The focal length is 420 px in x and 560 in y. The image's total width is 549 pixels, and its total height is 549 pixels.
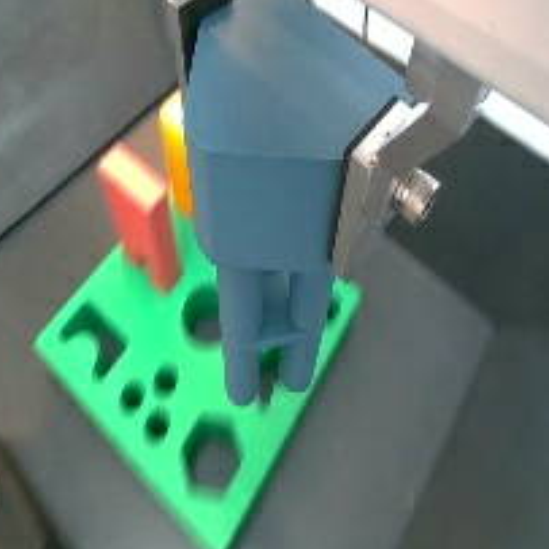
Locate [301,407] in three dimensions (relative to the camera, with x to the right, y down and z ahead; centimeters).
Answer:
(2.4, 9.1, 39.0)

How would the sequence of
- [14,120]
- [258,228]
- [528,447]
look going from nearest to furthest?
1. [258,228]
2. [528,447]
3. [14,120]

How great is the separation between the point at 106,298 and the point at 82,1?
1.072 ft

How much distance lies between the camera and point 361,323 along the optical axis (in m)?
0.477

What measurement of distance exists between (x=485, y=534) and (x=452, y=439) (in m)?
0.085

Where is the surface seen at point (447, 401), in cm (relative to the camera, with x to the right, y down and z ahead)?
(17.8, 9.8, 44.6)

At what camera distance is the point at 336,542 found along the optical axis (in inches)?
15.18

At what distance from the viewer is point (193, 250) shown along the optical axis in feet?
1.456

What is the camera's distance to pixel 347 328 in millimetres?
464

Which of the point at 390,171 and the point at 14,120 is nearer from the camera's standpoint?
the point at 390,171

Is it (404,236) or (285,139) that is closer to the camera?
(285,139)

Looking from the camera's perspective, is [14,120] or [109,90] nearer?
[14,120]

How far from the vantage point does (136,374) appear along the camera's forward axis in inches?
15.12

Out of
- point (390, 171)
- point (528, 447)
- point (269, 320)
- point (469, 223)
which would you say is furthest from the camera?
point (469, 223)

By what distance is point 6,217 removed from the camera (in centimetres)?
49.1

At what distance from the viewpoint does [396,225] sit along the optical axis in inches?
20.15

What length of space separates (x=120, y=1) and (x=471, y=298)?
1.772 ft

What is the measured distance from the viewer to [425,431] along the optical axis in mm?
432

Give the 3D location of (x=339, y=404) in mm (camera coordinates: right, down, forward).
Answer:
(66, 99, 438)

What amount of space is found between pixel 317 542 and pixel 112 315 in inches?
9.79

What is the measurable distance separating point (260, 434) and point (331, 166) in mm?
285

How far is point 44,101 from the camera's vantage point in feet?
1.677
